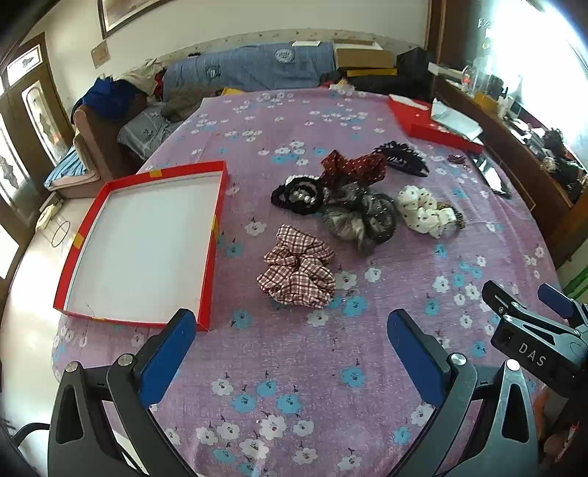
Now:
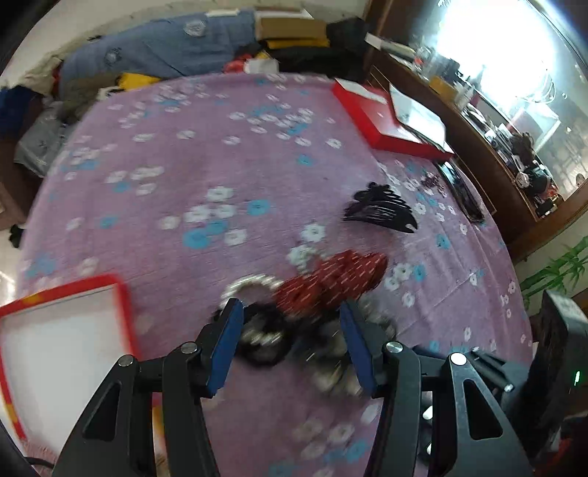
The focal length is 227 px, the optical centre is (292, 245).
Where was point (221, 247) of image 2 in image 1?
[293, 165]
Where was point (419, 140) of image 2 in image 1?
[447, 131]
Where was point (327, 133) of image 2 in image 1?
[375, 125]
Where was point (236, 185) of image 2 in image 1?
[308, 142]
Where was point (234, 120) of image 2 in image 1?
[312, 114]
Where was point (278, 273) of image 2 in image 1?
hidden
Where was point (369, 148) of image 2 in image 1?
[407, 136]
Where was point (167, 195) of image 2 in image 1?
[264, 142]
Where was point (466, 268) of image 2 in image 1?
[483, 216]
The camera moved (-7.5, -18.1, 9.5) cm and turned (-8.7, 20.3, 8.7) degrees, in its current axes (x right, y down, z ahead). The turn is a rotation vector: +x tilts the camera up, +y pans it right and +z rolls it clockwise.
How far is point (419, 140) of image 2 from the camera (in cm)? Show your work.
Match in image 1: (447, 131)
Lens distortion: too large to triangulate
Estimated depth ~ 36.0 cm
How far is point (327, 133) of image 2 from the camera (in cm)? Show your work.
Match in image 1: (375, 125)
Lens distortion: too large to triangulate
Estimated depth ~ 35.1 cm
